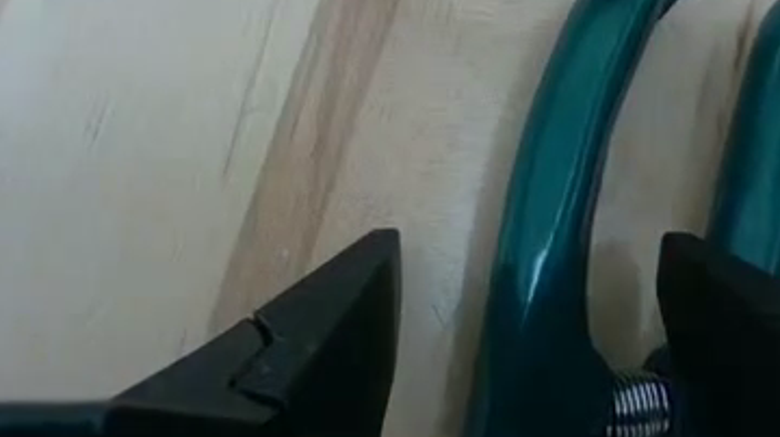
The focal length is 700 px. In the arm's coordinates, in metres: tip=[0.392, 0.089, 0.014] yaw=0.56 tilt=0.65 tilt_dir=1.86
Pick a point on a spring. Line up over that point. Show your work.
Spring: pixel (640, 405)
Going straight down, the gripper lands at: (534, 259)
Offset right in the image ≈ 0.014 m
Offset up in the image ≈ -0.022 m
Image right, in the arm's axes = (cos(yaw), sin(yaw)) = (cos(0.56), sin(0.56)) = (0.847, 0.531)
Image up, in the arm's axes = (-sin(yaw), cos(yaw)) = (-0.531, 0.847)
Move = offset right × image right + offset up × image up = 0.014 × (0.847, 0.531) + (-0.022) × (-0.531, 0.847) = (0.024, -0.011) m
Target = tip + move = (0.392, 0.089) + (0.024, -0.011) = (0.416, 0.078) m
Distance to move = √(0.024² + (-0.011)²) = 0.026 m
Already lined up (within 0.02 m)? 0.026 ≥ 0.02, so no
